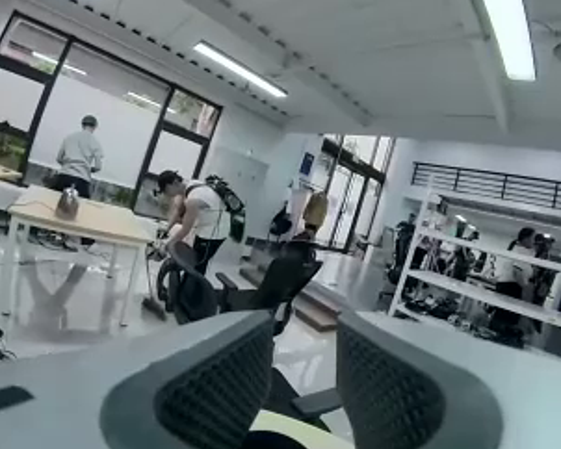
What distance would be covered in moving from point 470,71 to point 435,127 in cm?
121.3

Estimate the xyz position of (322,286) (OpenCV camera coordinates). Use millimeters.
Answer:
(607, 928, 4159)

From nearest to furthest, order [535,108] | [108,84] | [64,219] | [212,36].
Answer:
[64,219] → [535,108] → [212,36] → [108,84]

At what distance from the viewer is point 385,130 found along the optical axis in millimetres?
3670

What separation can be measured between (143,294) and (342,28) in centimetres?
325.8

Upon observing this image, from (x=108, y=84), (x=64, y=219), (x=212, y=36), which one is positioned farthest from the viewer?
(x=108, y=84)

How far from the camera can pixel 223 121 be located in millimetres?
4671

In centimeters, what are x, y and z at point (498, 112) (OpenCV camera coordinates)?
(208.2, -100.0, 208.4)

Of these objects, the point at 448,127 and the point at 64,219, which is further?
the point at 448,127

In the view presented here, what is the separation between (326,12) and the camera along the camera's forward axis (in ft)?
6.109

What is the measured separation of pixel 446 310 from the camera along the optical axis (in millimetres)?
2500

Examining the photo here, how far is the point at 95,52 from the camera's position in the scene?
3.359 metres

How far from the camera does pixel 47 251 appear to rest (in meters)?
2.801

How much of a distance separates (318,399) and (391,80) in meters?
2.955

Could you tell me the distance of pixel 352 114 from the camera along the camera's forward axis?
362.3 cm

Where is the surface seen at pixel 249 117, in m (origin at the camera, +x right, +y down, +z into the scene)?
(-0.587, -1.943, 4.904)

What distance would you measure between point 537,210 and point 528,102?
3.621 ft

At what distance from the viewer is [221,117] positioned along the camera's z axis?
462.7 cm

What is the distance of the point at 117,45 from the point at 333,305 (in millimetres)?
4926

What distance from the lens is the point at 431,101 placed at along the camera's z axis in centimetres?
275.4

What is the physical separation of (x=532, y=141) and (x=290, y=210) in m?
4.015

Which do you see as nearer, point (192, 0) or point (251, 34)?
point (192, 0)

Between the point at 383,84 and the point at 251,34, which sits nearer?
the point at 251,34
